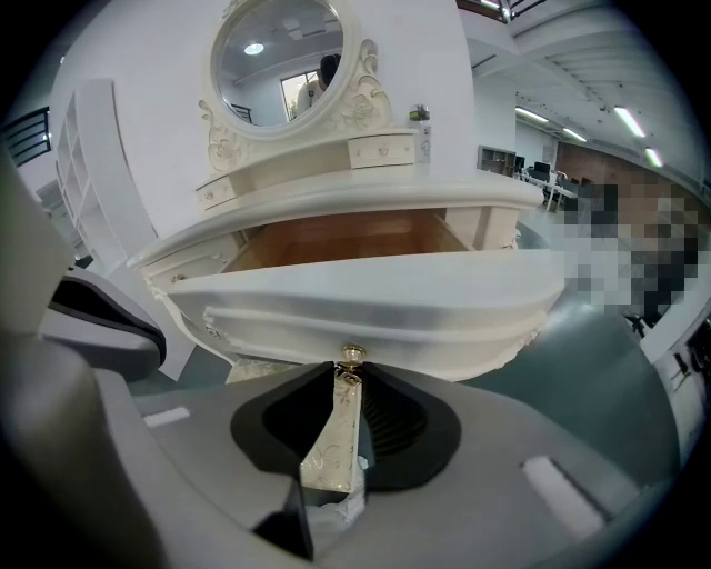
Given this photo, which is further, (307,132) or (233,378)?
(307,132)

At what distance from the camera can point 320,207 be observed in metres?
0.187

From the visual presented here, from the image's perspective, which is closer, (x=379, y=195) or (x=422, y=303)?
(x=422, y=303)

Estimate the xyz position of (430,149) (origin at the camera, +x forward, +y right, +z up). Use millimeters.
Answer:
(402, 237, 414)

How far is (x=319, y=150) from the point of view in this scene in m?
0.400

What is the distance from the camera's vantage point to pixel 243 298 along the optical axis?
0.123m

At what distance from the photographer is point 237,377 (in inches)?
13.49

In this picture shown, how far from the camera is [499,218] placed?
19.6cm

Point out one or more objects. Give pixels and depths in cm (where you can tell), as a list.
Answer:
- oval mirror (278,56)
- small brass knob (352,355): 12.4 cm

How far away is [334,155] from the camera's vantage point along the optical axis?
0.414 metres

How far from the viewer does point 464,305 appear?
0.095 m

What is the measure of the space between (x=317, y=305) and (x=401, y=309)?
0.056 metres

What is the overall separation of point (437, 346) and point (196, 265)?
0.424 metres

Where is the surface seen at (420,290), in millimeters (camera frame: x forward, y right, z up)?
(103, 44, -3)

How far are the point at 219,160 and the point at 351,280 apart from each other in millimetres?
747

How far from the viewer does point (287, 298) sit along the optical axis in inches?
4.55

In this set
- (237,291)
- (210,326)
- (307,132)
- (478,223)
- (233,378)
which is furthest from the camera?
(307,132)

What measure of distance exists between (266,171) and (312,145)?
0.682ft
